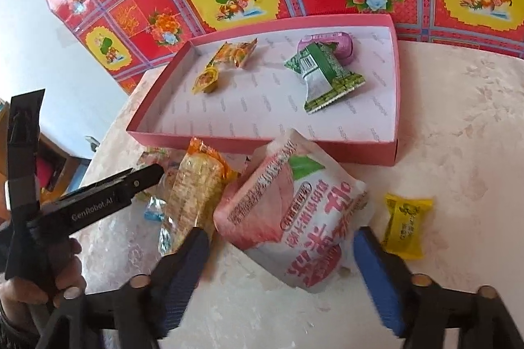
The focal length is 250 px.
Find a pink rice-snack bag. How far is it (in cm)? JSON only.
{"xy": [298, 213], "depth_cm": 12.6}
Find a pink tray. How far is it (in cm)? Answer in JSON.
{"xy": [261, 105], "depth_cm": 24.2}
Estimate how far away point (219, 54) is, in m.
0.279
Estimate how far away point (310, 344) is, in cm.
12.7
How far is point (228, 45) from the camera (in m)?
0.283
